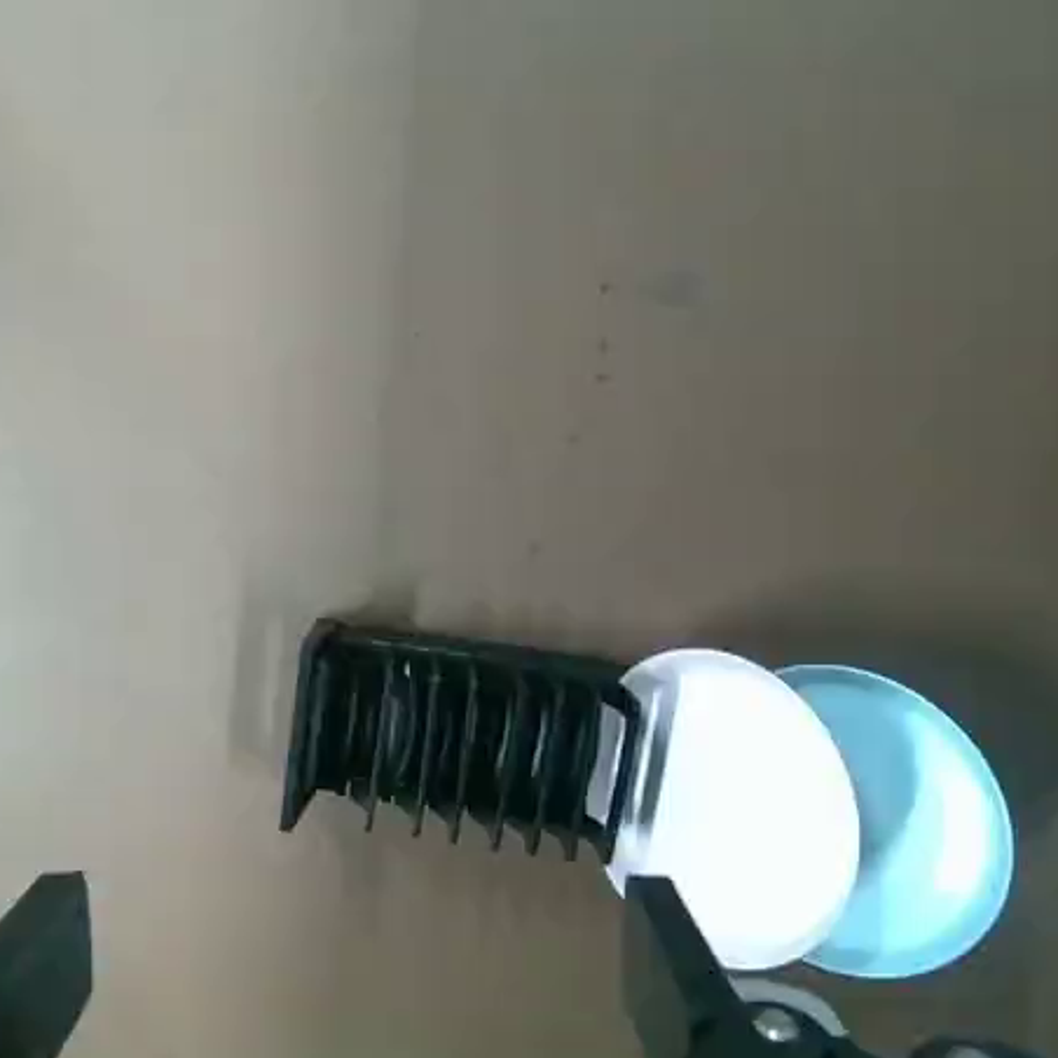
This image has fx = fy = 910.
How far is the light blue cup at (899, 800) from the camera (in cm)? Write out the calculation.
Physical size ≈ 17.1 cm
Endpoints: (888, 680), (917, 973)
Size in the image = √((917 - 888)² + (973 - 680)²) = 294 px
Distance from the camera = focal length × physical size / size in the image = 910 × 17.1 / 294 = 52.9 cm
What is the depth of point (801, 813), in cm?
53.5
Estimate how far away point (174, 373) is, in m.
0.596
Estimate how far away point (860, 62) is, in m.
0.544
